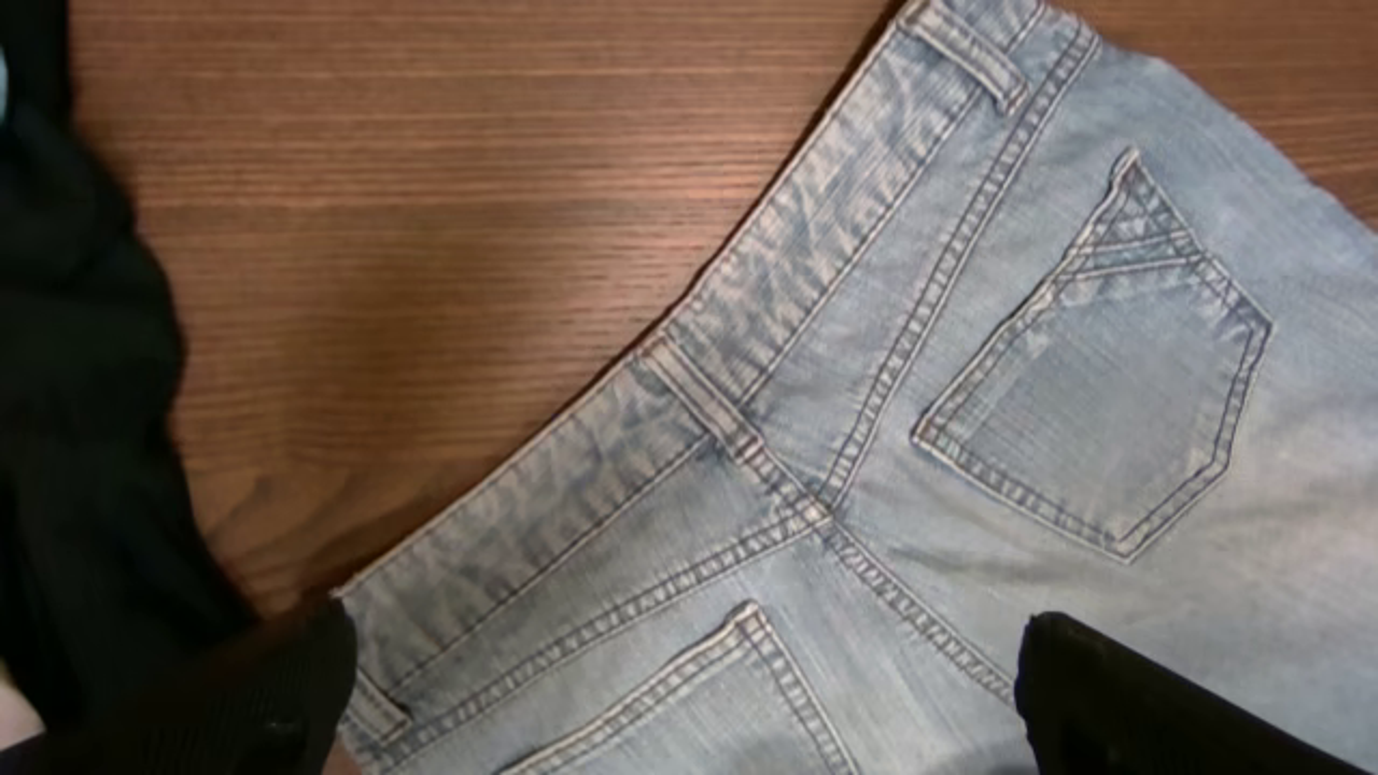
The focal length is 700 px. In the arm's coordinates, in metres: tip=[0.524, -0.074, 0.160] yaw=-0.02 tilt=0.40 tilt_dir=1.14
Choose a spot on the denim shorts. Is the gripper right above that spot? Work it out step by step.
Denim shorts: at (993, 401)
Spot straight below the gripper: (614, 441)
Error right in the picture ≈ 0.151 m
Error up in the picture ≈ 0.014 m
Picture right, in the arm's axes = (cos(yaw), sin(yaw)) = (cos(-0.02), sin(-0.02)) = (1.000, -0.020)
Picture up, in the arm's axes = (-sin(yaw), cos(yaw)) = (0.020, 1.000)
Move = error right × picture right + error up × picture up = 0.151 × (1.000, -0.020) + 0.014 × (0.020, 1.000) = (0.151, 0.011) m
New position = tip + move = (0.524, -0.074) + (0.151, 0.011) = (0.675, -0.063) m
Length of the move = √(0.151² + 0.011²) = 0.151 m
Lined up (within 0.02 m)? 0.151 ≥ 0.02, so no
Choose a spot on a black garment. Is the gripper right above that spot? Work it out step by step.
Black garment: at (121, 603)
Spot straight below the gripper: (614, 441)
Error right in the picture ≈ -0.158 m
Error up in the picture ≈ -0.047 m
Picture right, in the arm's axes = (cos(yaw), sin(yaw)) = (cos(-0.02), sin(-0.02)) = (1.000, -0.020)
Picture up, in the arm's axes = (-sin(yaw), cos(yaw)) = (0.020, 1.000)
Move = error right × picture right + error up × picture up = -0.158 × (1.000, -0.020) + (-0.047) × (0.020, 1.000) = (-0.159, -0.044) m
New position = tip + move = (0.524, -0.074) + (-0.159, -0.044) = (0.365, -0.118) m
Length of the move = √((-0.159)² + (-0.044)²) = 0.165 m
Lined up (within 0.02 m)? 0.165 ≥ 0.02, so no
